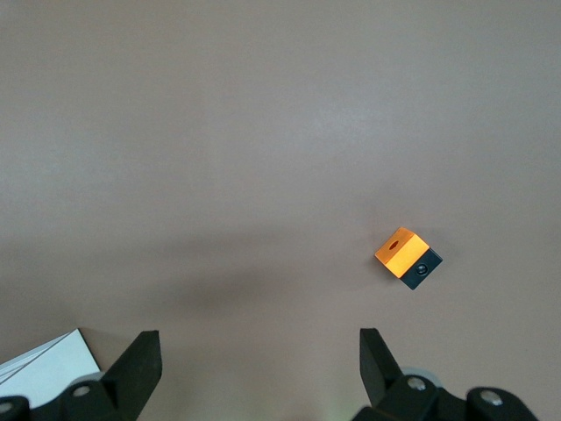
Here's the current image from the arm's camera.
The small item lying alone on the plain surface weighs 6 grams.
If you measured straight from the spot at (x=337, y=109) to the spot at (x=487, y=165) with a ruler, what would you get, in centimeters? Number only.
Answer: 28.8
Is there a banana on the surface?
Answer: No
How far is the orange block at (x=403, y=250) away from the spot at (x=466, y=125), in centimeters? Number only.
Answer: 25.3
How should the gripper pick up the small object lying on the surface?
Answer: Grip it gently by opposite sides
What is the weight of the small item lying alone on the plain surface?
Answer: 6 grams
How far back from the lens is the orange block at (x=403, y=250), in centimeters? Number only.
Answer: 55.0
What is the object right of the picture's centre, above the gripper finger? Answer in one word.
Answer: Block
